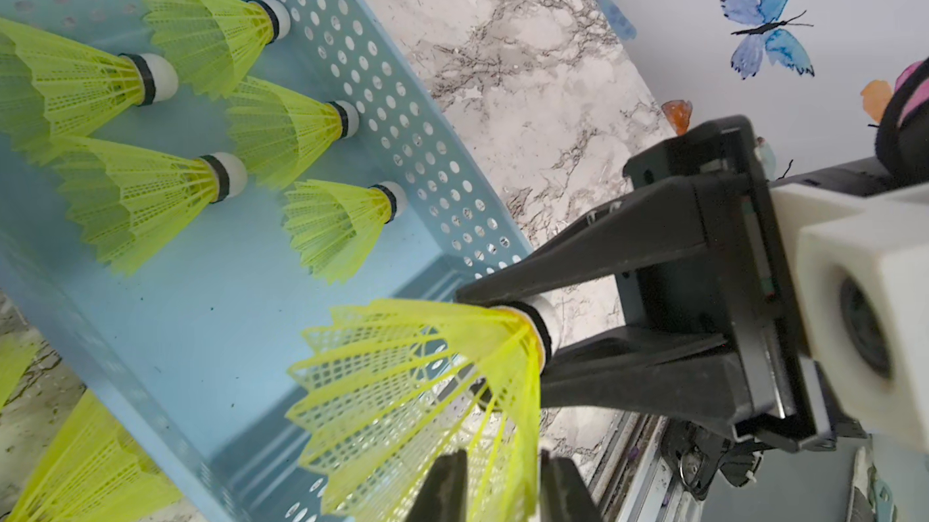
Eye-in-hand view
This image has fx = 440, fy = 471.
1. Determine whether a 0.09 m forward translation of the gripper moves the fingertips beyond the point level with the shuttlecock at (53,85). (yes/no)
no
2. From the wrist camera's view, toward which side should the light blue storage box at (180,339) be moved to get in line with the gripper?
right
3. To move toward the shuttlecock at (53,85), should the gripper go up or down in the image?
up
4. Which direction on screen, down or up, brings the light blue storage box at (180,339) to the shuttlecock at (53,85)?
up
